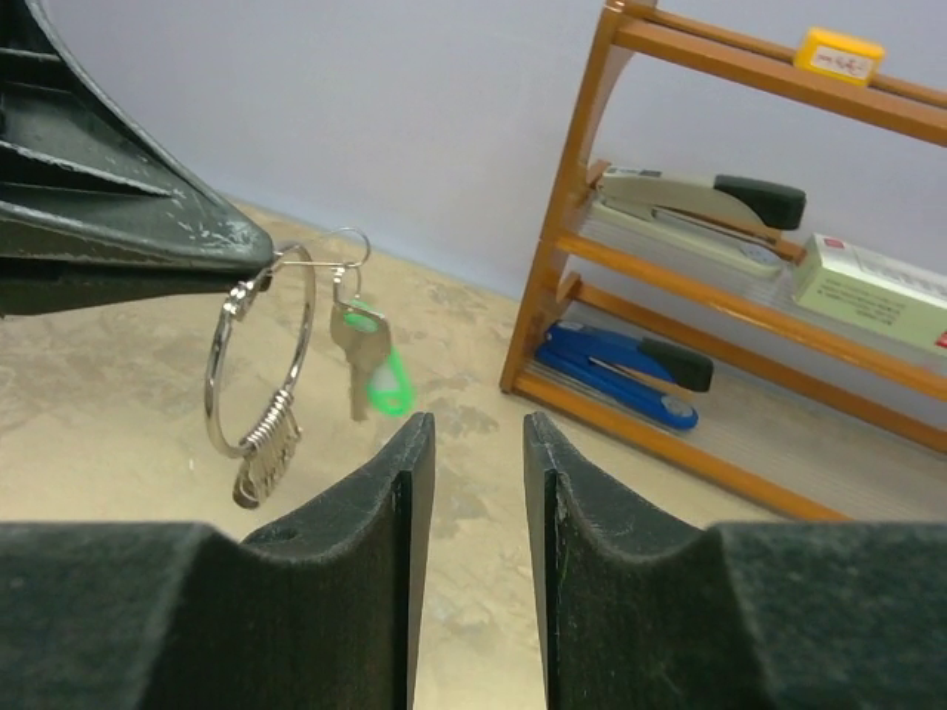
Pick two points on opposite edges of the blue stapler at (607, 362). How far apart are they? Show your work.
True span ≈ 12.1 cm
Edge pixels: (545, 340), (676, 387)
Span in pixels = √((676 − 545)² + (387 − 340)²) = 139 px
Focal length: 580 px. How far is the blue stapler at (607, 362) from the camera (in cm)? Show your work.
Distance from the camera = focal length × true span ÷ span in pixels = 580 × 12.1 ÷ 139 = 50.5 cm
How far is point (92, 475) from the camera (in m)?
0.38
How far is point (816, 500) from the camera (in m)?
0.48
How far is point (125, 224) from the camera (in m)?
0.17
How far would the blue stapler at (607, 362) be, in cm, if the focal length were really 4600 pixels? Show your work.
Distance from the camera = focal length × true span ÷ span in pixels = 4600 × 12.1 ÷ 139 = 400.4 cm
